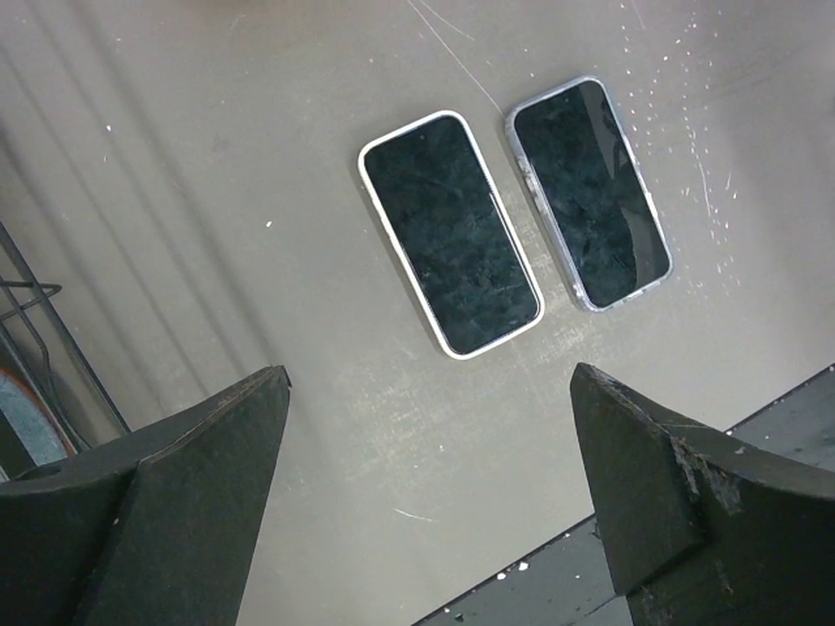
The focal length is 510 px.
What would you say the width of the phone seen at 431,185 is? A rough figure will do.
~8 cm
Tell me how far into the scene the phone seen at 431,185 sits, measured from the camera. A rough figure will do.
~32 cm
longest dimension the phone seen at 431,185
A rough figure will do.
~15 cm
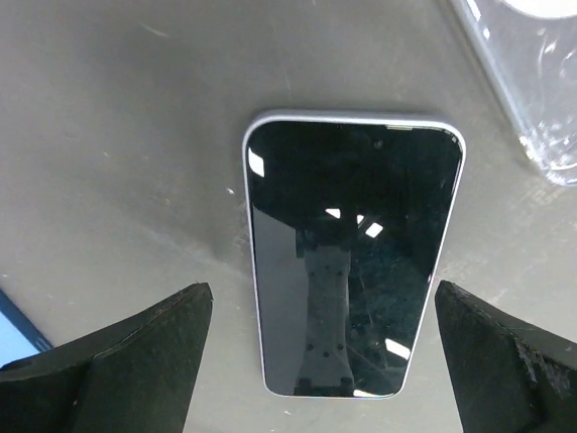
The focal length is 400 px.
Tell me how far into the scene the phone seen at 350,191 sits, measured from the camera. A rough figure will do.
~14 cm
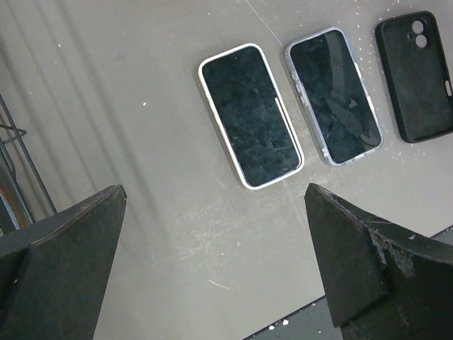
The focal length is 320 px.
Tell me how far into the scene the black case seen at 415,71 sits, measured from the camera. A rough figure will do.
~38 cm
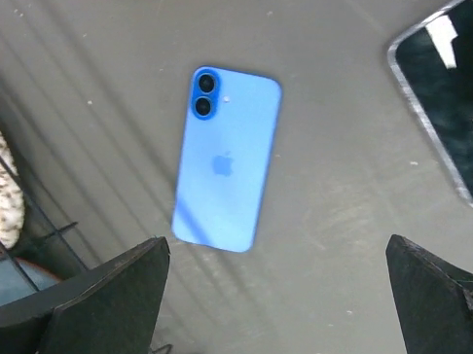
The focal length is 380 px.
Tell me how far into the scene the blue phone seen at 233,109 sits, measured from the camera. A rough figure will do.
~30 cm
